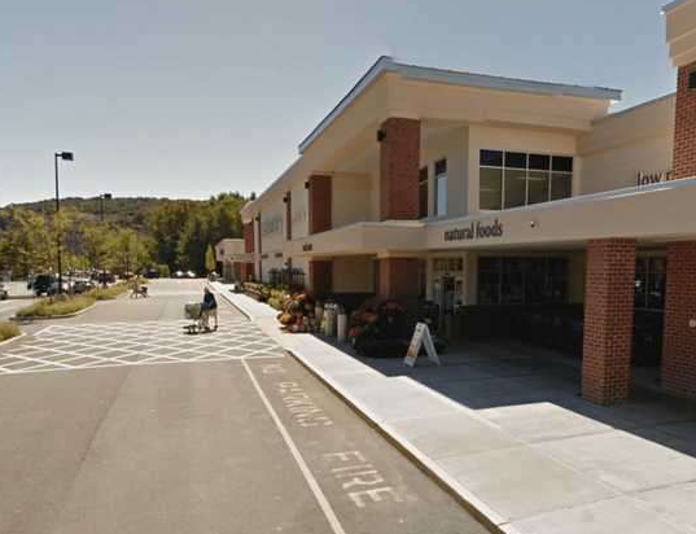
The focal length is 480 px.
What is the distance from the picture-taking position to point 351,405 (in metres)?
9.21

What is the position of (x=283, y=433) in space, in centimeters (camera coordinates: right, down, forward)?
(-105, 274, 794)

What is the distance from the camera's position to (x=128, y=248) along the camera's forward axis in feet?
225

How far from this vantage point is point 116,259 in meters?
60.1

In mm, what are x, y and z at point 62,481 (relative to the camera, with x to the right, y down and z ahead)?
(-3588, 2716, 6262)

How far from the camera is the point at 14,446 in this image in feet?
24.7

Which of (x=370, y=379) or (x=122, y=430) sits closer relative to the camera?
(x=122, y=430)

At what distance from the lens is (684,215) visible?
697cm

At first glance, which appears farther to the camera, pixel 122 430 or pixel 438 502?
pixel 122 430

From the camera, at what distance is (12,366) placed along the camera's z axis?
13.6m

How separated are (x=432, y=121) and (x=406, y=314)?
656 cm

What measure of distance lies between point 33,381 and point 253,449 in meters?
7.51

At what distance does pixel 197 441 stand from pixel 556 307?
47.0 ft

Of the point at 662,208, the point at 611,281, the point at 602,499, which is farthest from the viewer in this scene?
the point at 611,281

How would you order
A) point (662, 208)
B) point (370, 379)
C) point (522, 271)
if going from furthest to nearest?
point (522, 271) > point (370, 379) > point (662, 208)

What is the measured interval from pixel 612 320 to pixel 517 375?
3220 millimetres

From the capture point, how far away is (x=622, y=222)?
812 centimetres

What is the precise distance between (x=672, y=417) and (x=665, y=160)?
9.92 m

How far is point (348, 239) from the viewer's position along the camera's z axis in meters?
16.6

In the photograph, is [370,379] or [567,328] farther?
[567,328]

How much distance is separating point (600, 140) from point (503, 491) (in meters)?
15.3

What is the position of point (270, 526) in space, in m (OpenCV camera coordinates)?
(-0.81, 2.74, 5.09)

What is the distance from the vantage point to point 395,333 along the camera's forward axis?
14.9 m
